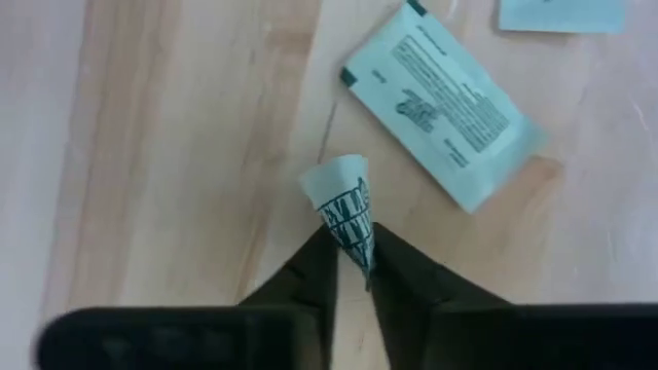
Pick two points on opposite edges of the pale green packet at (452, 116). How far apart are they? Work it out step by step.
Actual size ≈ 6.3 cm
Endpoints: (375, 35), (509, 176)
Size in pixels = √((509 - 375)² + (176 - 35)²) = 195 px
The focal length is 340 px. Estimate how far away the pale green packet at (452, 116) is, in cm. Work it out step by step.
Depth = focal length · actual size / size in pixels = 340 · 6.3 / 195 = 11.0 cm
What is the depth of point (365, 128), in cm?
11.0
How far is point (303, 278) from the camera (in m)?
0.069
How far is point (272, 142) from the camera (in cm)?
11.2
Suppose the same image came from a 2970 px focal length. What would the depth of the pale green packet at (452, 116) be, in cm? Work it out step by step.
Depth = focal length · actual size / size in pixels = 2970 · 6.3 / 195 = 96.0 cm
